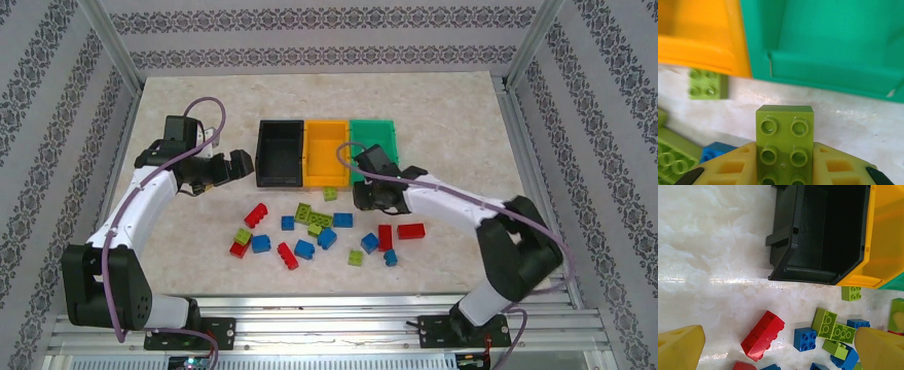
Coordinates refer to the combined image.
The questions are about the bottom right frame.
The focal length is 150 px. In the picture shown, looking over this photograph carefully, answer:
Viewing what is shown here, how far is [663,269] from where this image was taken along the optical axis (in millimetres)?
174

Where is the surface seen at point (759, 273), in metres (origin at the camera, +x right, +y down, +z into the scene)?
(-0.028, -0.008, 0.227)

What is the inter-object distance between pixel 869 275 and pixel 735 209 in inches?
11.29

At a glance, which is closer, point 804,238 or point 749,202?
point 749,202

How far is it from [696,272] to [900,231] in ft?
1.125

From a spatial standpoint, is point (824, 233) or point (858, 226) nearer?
point (858, 226)

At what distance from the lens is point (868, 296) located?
0.349 metres

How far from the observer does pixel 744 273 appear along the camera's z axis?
0.217 m

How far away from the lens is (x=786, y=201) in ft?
0.630

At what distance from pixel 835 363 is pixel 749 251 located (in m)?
0.268

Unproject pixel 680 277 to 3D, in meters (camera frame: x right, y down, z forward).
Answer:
(-0.119, -0.002, 0.182)

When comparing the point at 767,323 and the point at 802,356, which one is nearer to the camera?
the point at 767,323

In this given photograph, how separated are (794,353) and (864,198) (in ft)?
0.867

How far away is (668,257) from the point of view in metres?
0.176

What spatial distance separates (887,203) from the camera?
0.288 meters

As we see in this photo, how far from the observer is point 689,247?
185mm

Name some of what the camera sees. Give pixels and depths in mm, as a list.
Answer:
- red brick (762, 335): 203 mm
- table (704, 242): 192 mm
- black bin (819, 231): 270 mm

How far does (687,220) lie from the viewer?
18.2cm
